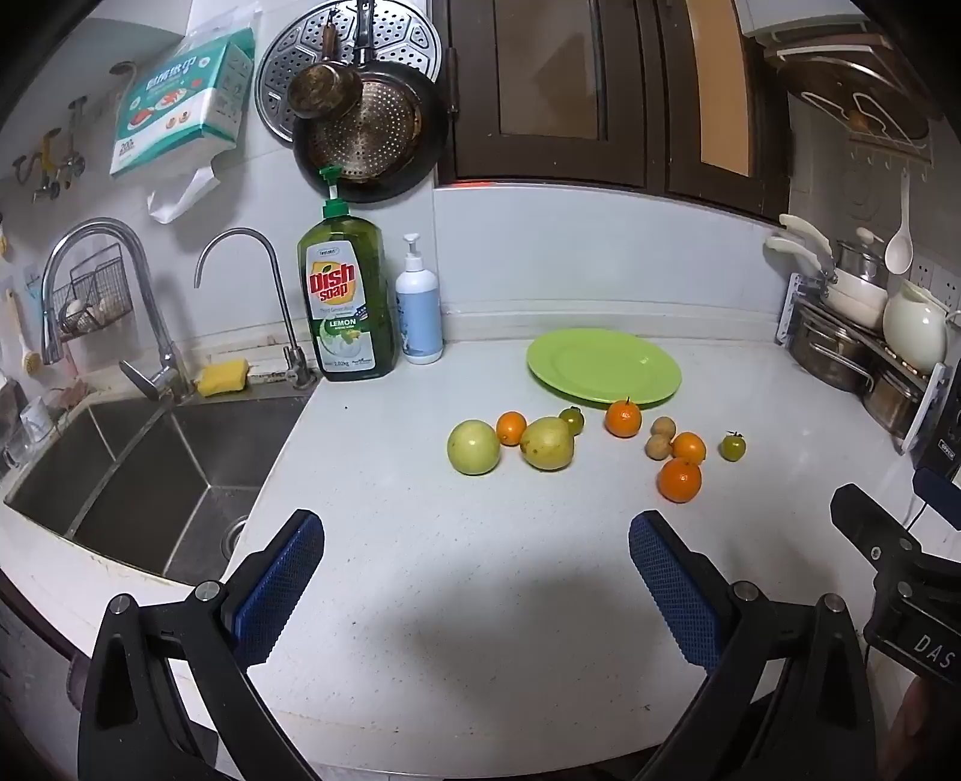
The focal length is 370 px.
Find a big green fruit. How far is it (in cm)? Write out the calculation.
Pixel: (548, 440)
Edge pixels: (519, 443), (573, 443)
Apparent size = 573 - 519 = 54 px
Actual size: about 4.9 cm
Distance from the camera = focal length * actual size / apparent size = 370 * 4.9 / 54 = 33.6 cm
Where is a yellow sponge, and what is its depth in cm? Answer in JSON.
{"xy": [218, 378], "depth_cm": 51.9}
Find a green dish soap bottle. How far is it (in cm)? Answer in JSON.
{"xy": [342, 253], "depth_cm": 40.2}
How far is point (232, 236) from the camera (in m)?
0.476
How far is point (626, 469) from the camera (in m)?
0.341
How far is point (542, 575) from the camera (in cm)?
25.1
